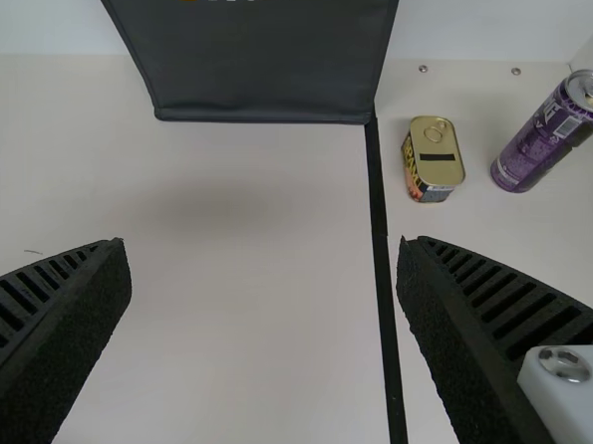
Q: Find the depth of the spot at (x=267, y=351). (Unit: millimetres)
A: 413 millimeters
Q: In this picture, how far from the camera is the spot at (x=516, y=94)? (Unit: millimetres)
A: 573 millimeters
Q: Guess how far the spot at (x=447, y=298) is from the lens. (Unit: millimetres)
A: 85 millimeters
